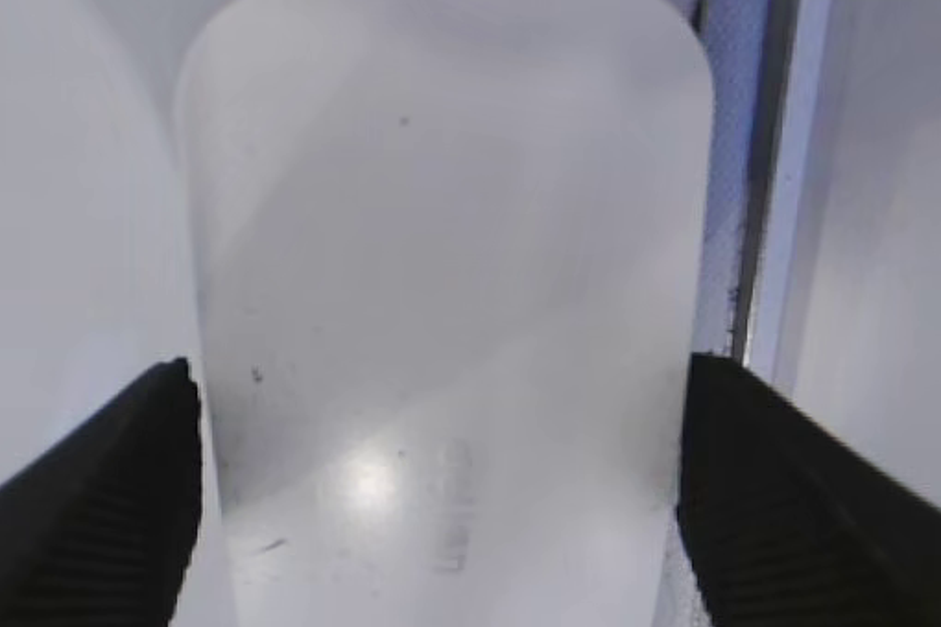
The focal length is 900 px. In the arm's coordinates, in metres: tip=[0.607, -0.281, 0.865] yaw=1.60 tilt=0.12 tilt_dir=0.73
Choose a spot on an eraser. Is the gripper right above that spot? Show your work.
Eraser: pixel (443, 242)
Going straight down, the gripper lands at: (438, 416)
Gap right in the picture ≈ 0.001 m
Gap up in the picture ≈ 0.025 m
Picture right, in the arm's axes = (cos(yaw), sin(yaw)) = (cos(1.60), sin(1.60)) = (-0.029, 1.000)
Picture up, in the arm's axes = (-sin(yaw), cos(yaw)) = (-1.000, -0.029)
Move = gap right × picture right + gap up × picture up = 0.001 × (-0.029, 1.000) + 0.025 × (-1.000, -0.029) = (-0.025, 0.000) m
Target = tip + move = (0.607, -0.281) + (-0.025, 0.000) = (0.582, -0.281) m
Distance to move = √((-0.025)² + 0.000²) = 0.025 m
Lined up (within 0.02 m)? 0.025 ≥ 0.02, so no
